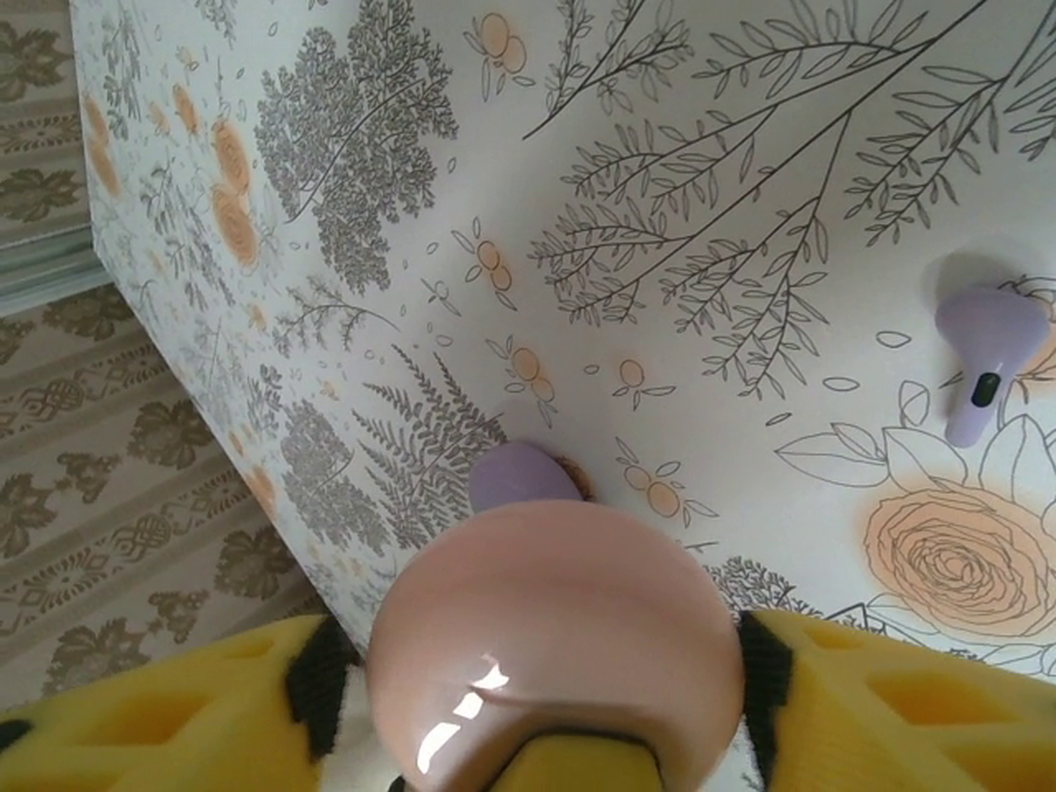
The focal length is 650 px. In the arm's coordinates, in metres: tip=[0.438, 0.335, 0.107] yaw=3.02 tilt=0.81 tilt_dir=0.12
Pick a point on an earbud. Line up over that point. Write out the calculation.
Earbud: pixel (995, 329)
Where the gripper would land: (540, 641)
Gap right in the image ≈ 0.028 m
Gap up in the image ≈ 0.031 m
Image right, in the arm's axes = (cos(yaw), sin(yaw)) = (cos(3.02), sin(3.02)) = (-0.993, 0.121)
Image up, in the arm's axes = (-sin(yaw), cos(yaw)) = (-0.121, -0.993)
Move = gap right × image right + gap up × image up = 0.028 × (-0.993, 0.121) + 0.031 × (-0.121, -0.993) = (-0.032, -0.027) m
New position = tip + move = (0.438, 0.335) + (-0.032, -0.027) = (0.406, 0.308) m
Length of the move = √((-0.032)² + (-0.027)²) = 0.042 m
Lined up before the move (within 0.02 m)? 0.042 ≥ 0.02, so no
